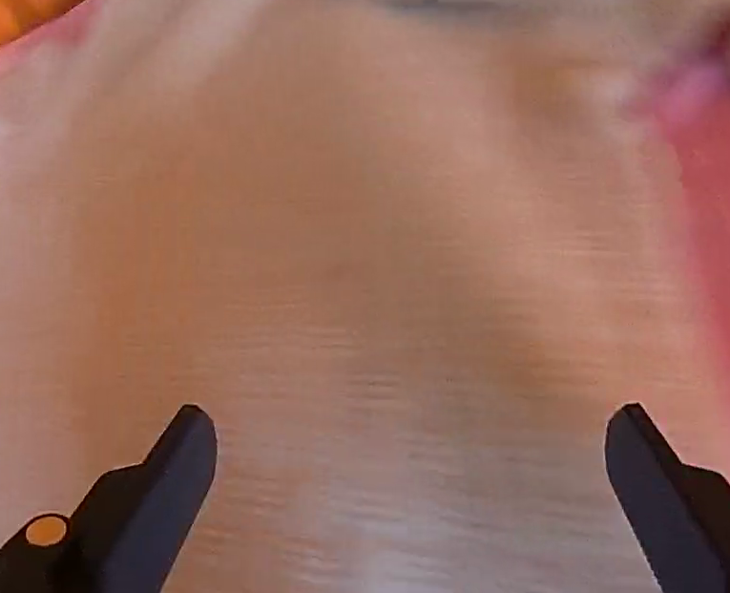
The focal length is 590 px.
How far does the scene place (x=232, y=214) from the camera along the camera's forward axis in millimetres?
266

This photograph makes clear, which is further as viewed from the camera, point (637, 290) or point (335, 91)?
point (335, 91)

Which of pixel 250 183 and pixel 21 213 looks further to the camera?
pixel 21 213

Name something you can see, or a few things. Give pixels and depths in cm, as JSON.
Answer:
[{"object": "pale ribbed sweater", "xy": [313, 292], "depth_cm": 22.3}]

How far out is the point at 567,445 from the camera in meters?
0.161

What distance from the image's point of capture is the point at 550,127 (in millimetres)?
229

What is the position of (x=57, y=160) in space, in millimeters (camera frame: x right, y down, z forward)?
(-217, -92, 367)

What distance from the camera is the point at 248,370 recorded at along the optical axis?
21.6 cm

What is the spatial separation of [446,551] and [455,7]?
249mm

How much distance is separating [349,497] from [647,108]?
199 millimetres

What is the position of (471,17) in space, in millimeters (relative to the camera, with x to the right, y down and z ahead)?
(52, -138, 266)

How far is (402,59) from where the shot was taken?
267mm

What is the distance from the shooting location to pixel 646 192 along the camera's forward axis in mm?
204

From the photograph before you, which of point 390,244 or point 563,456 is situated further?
point 390,244

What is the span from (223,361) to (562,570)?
14.3cm

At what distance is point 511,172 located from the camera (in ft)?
0.722

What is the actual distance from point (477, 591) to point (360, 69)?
233 mm

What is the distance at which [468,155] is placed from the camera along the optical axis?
0.228 metres
